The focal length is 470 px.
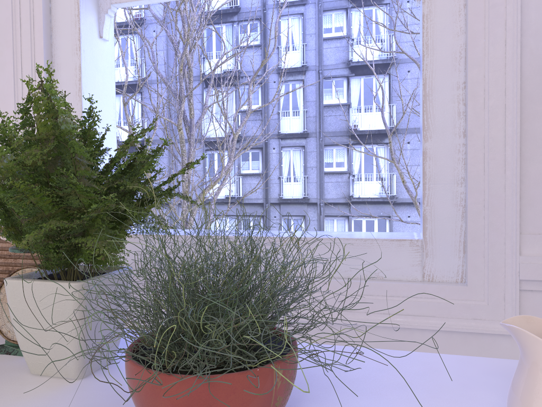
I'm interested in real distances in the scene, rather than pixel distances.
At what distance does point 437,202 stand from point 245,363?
2.60 feet

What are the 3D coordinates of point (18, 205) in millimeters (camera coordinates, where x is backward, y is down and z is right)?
(-709, 3, -381)

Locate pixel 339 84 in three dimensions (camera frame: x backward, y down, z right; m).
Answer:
(-4.53, -1.15, 0.66)

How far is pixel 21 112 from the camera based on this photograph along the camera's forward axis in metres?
0.68

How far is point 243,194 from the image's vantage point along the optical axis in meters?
4.84

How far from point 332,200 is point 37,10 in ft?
11.3

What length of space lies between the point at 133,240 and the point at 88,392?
731mm

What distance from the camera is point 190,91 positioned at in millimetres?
2910

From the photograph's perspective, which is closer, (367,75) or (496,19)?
(496,19)

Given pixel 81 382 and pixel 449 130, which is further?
pixel 449 130

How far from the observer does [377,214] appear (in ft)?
14.7

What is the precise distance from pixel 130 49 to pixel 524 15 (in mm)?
4739

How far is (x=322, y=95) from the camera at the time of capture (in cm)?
458

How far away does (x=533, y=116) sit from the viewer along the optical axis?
3.61 ft

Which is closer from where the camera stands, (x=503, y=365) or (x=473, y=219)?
(x=503, y=365)

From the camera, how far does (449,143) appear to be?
46.7 inches

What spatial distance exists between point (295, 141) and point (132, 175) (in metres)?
3.91

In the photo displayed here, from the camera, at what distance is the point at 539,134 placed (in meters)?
1.10

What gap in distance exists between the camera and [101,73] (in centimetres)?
158

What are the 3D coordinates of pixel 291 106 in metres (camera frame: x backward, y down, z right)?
(-4.67, -0.97, 0.20)

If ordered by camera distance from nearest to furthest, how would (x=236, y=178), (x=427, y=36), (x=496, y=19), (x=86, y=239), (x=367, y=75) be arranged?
(x=86, y=239), (x=496, y=19), (x=427, y=36), (x=367, y=75), (x=236, y=178)

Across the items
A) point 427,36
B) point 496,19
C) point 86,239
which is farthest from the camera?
point 427,36

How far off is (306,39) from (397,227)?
2024mm
